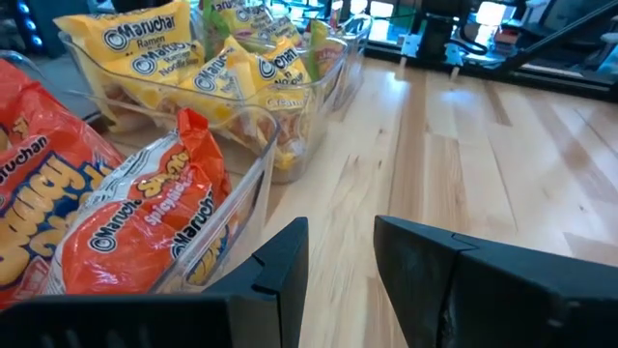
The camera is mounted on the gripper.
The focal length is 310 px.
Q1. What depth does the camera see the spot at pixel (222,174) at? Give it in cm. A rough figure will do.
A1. That's 18 cm.

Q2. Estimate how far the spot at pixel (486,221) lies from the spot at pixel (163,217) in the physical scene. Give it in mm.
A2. My estimate is 278 mm.

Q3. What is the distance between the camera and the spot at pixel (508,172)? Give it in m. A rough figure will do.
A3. Looks like 0.36 m.

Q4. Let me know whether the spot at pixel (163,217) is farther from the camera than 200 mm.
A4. nope

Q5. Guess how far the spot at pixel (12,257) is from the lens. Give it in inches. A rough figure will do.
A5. 5 in from the camera.

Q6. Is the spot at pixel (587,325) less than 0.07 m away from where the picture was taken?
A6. yep

